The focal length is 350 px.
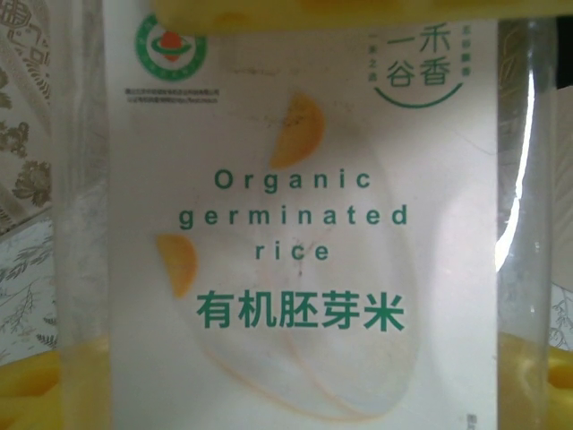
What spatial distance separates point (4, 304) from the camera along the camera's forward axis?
0.372m

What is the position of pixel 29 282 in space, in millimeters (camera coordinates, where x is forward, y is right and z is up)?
(389, -293, -76)

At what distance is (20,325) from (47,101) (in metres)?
0.260

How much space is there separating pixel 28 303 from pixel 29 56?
10.70 inches

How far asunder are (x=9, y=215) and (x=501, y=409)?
56.5 centimetres

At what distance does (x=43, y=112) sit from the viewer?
1.386ft

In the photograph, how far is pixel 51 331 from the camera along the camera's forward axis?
35.2cm

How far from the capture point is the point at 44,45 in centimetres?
38.9

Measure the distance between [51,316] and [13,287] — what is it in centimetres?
6.7

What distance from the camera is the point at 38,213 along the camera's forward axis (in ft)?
1.562

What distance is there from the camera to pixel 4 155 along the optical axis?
1.359 ft

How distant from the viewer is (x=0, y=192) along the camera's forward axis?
1.417ft

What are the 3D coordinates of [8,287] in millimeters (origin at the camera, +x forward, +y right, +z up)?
(385, -314, -80)

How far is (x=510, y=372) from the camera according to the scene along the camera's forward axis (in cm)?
7.1

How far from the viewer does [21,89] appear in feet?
1.293

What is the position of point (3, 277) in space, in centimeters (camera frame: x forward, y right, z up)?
(39.4, -32.7, -7.0)
